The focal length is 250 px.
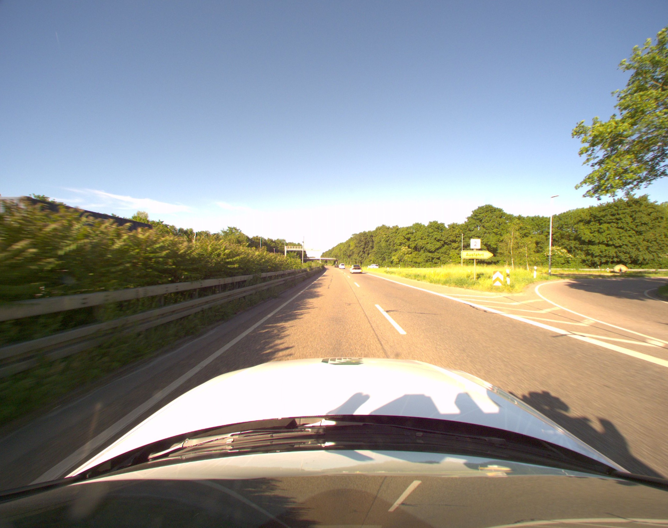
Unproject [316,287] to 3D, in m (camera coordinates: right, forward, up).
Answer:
(-1.57, 17.30, -1.68)

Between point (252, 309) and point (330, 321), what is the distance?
12.2ft

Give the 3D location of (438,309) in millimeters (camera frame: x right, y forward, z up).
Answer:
(3351, 8405, -1555)

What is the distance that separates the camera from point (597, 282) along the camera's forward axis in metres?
22.4

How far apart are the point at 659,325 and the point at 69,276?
12582 mm

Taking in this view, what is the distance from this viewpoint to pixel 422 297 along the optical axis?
11495mm

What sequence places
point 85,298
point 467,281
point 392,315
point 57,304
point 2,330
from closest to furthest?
point 2,330 < point 57,304 < point 85,298 < point 392,315 < point 467,281

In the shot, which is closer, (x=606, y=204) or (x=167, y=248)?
(x=167, y=248)

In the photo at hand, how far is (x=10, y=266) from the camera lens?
3197 mm

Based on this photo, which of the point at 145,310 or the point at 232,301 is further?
the point at 232,301

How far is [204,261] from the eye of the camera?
7.05 meters

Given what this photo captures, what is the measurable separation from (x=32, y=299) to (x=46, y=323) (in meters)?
0.33

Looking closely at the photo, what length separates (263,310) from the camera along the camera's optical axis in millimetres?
8767

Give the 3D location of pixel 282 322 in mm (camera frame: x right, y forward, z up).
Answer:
(-1524, 6730, -1600)

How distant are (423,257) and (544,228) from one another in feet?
103

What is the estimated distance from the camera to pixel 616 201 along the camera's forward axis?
174ft

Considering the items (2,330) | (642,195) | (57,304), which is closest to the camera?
(2,330)

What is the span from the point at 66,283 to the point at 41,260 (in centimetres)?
47

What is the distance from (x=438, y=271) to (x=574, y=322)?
20.7 metres

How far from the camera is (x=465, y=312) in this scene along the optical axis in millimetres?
7909

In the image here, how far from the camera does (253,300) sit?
30.3ft

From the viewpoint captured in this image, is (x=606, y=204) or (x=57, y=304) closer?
(x=57, y=304)

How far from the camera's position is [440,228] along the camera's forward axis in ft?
237
